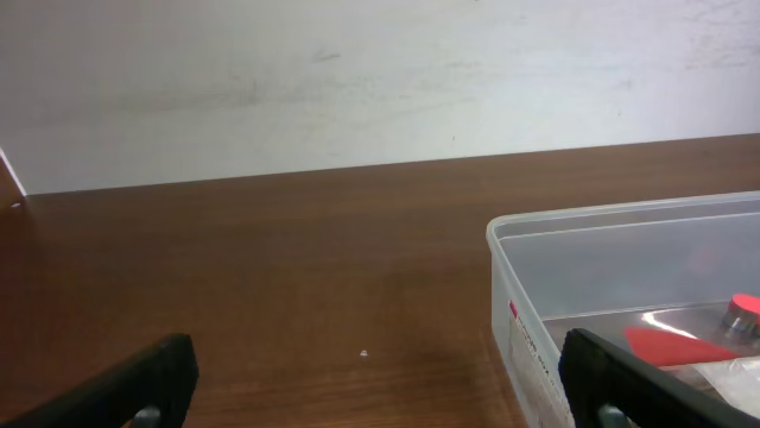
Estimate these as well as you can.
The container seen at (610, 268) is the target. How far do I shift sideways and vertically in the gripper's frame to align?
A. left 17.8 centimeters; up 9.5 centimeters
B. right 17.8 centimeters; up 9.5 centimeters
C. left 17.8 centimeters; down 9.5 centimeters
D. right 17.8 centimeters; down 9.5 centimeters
D. right 17.8 centimeters; down 9.5 centimeters
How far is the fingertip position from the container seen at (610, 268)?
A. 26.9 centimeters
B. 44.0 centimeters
A. 26.9 centimeters
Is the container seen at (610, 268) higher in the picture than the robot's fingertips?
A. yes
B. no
A. yes
